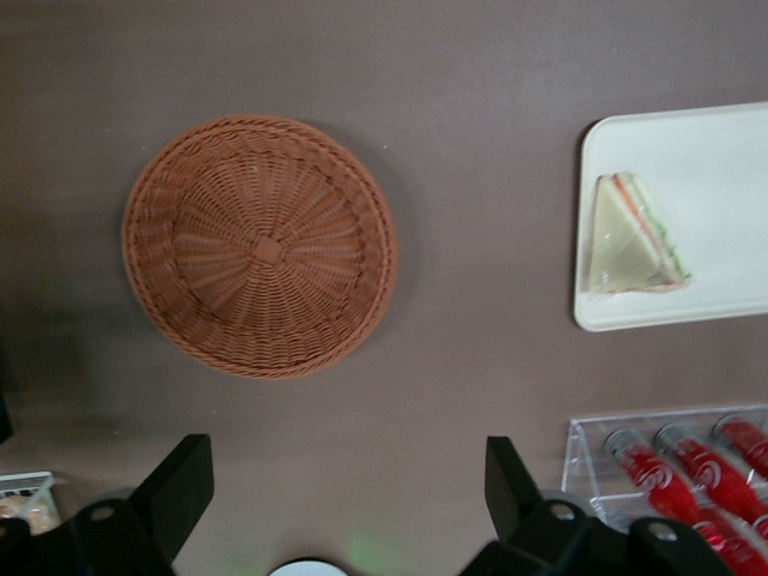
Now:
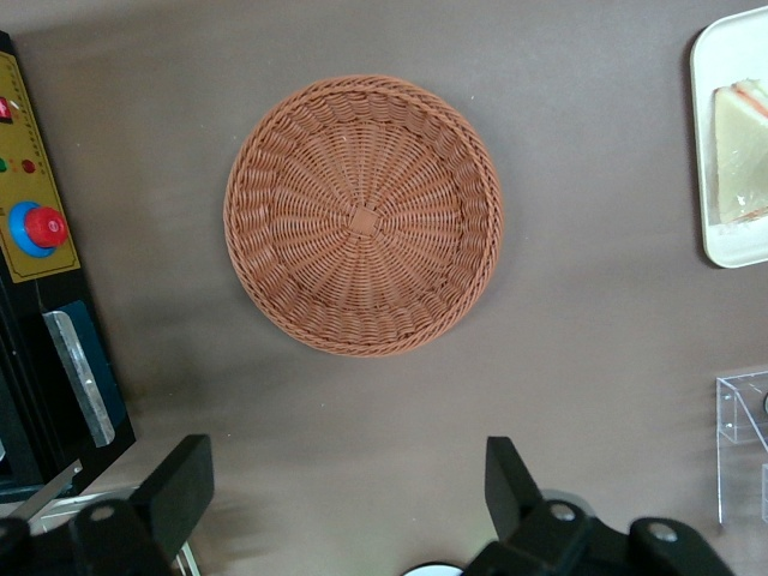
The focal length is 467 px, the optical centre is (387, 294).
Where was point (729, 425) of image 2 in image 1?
[574, 459]
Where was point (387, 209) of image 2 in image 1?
[290, 242]
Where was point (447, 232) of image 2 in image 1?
[346, 269]
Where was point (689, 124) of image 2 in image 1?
[575, 202]
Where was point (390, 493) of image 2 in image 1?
[273, 496]
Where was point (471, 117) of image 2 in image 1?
[381, 165]
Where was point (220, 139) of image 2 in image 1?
[126, 148]
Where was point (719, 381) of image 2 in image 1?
[572, 422]
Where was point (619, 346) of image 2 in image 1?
[493, 385]
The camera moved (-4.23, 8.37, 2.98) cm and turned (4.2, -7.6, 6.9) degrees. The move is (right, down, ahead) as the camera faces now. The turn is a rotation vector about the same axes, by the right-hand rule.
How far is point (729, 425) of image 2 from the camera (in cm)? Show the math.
In image 1: (574, 459)
Lens distortion: small
With the camera's turn undone = (574, 459) rotated by (-4.2, 7.6, -6.9) degrees = (680, 481)
Parallax in y = 481 − 425 = 56 px
Pixels from centre = 481 − 294 = 187 px
Depth = (focal length × move down − pixels from centre × move ahead) ÷ parallax = (467 × 8.37 − 187 × 2.98) ÷ 56 = (3908.79 − 557.26) ÷ 56 = 3351.53 ÷ 56 = 59.8 cm
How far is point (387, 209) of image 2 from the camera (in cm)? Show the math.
In image 1: (290, 242)
Lens distortion: small
With the camera's turn undone = (290, 242) rotated by (-4.2, 7.6, -6.9) degrees = (350, 285)
Parallax in y = 285 − 209 = 76 px
Pixels from centre = 285 − 294 = -9 px
Depth = (focal length × move down − pixels from centre × move ahead) ÷ parallax = (467 × 8.37 − (-9) × 2.98) ÷ 76 = (3908.79 − (-26.82)) ÷ 76 = 3935.61 ÷ 76 = 51.8 cm
